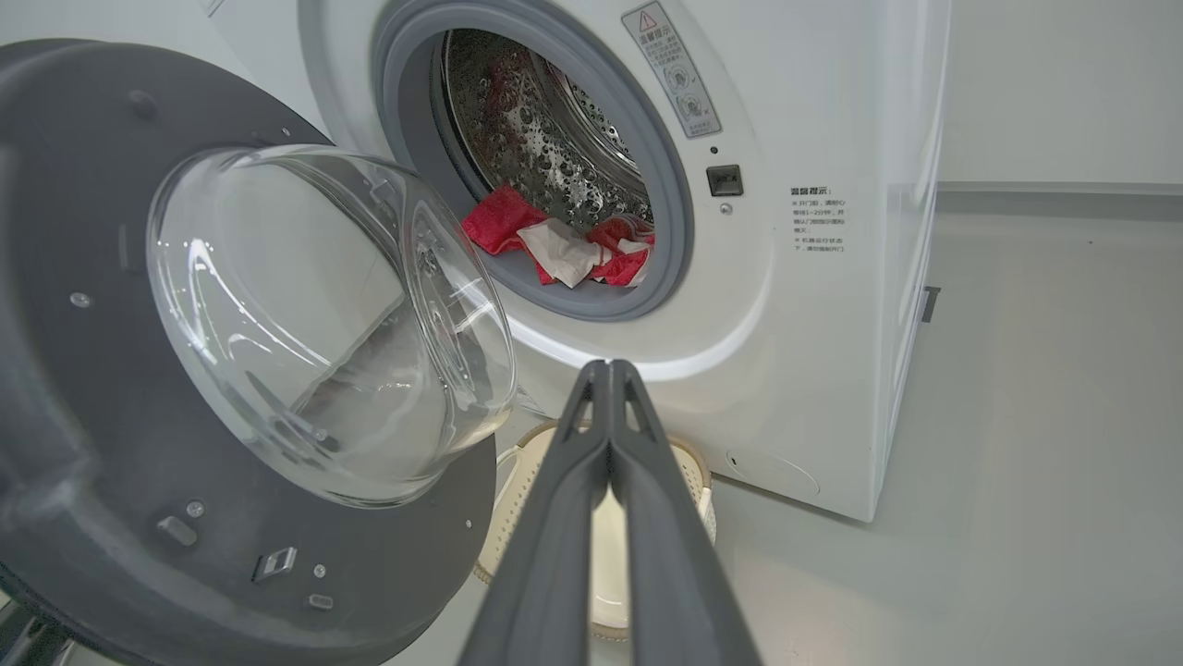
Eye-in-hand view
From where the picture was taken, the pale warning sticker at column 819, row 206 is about 24 cm away.
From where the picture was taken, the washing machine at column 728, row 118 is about 24 cm away.
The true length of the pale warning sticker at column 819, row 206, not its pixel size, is 4 cm.
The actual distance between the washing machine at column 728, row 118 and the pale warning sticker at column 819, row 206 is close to 7 cm.
